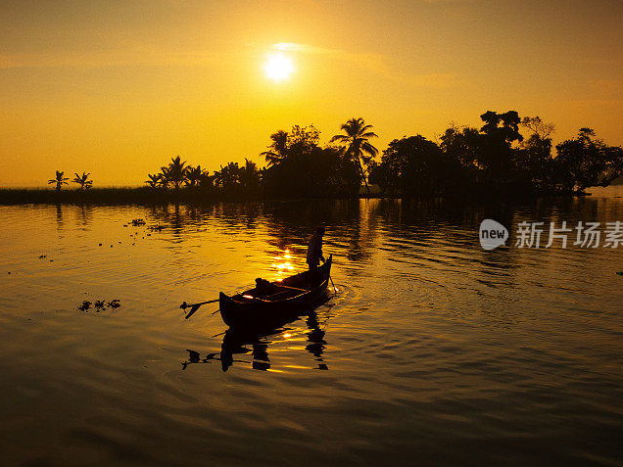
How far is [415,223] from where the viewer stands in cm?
5056

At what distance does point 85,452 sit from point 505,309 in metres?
14.0

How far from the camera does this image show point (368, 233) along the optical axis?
137 feet

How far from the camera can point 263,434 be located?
27.2 feet

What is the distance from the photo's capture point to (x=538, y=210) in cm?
7225

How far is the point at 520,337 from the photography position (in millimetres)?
13588

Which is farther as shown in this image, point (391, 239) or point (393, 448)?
point (391, 239)

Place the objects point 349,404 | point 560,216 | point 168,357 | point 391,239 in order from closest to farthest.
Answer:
point 349,404 < point 168,357 < point 391,239 < point 560,216

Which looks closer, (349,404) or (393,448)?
(393,448)

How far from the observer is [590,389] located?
10.2 meters

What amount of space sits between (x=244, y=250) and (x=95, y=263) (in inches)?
385

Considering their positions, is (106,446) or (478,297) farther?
(478,297)

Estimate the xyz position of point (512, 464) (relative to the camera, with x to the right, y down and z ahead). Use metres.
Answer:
(3.25, 3.74, 7.40)

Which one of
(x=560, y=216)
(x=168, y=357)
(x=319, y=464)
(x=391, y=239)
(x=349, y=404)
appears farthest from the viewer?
(x=560, y=216)

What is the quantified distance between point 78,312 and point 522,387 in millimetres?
14376

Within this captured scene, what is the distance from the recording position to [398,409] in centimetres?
922

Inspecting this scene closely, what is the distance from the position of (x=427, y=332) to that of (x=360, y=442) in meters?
6.61

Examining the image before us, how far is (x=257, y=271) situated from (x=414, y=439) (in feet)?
55.8

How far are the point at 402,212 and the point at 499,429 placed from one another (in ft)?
195

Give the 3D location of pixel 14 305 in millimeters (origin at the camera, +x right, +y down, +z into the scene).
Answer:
(-11322, 2766, 17166)

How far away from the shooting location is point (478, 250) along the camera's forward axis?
3144cm

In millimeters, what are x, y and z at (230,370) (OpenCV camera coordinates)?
(-2013, 3417, 11298)

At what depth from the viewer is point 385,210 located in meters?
71.3
